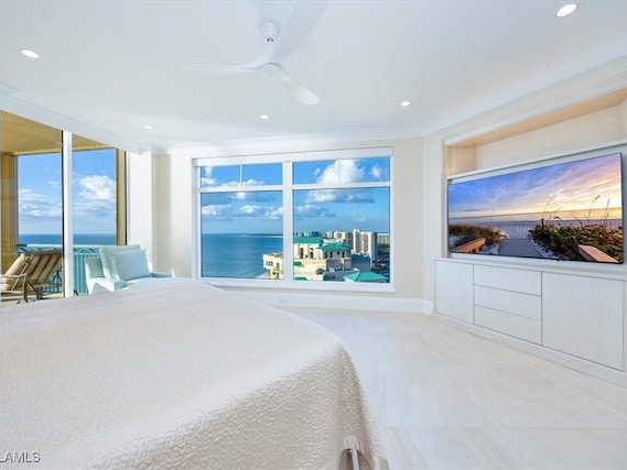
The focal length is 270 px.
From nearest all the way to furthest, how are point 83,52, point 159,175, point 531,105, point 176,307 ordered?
point 176,307 < point 83,52 < point 531,105 < point 159,175

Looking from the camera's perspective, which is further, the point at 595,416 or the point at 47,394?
the point at 595,416

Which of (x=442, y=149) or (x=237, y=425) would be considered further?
(x=442, y=149)

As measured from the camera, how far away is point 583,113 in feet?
8.55

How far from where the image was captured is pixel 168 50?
2191 millimetres

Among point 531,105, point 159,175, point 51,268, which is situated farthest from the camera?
point 159,175

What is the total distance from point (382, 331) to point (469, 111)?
2.87 meters

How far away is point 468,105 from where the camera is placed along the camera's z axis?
319 centimetres

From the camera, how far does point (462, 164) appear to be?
369 centimetres

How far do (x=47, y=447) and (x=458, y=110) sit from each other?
13.6 ft

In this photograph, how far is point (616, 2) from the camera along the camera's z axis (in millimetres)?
1758

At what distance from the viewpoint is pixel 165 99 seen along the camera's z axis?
3.02 metres

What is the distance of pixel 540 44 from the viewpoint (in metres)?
2.14

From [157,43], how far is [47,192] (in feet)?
9.12

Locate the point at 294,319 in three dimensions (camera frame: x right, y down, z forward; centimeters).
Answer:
(-9, 43, 137)

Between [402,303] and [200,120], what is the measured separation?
382cm

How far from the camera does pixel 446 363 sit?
238 cm

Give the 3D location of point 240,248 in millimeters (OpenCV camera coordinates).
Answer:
(-1294, 236, 4823)

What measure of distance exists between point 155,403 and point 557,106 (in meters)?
3.69

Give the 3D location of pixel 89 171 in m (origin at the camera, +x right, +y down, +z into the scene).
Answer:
(-3.36, -0.96, 4.08)

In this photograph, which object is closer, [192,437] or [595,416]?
[192,437]

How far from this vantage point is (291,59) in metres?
2.32

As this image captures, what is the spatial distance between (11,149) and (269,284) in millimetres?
3578
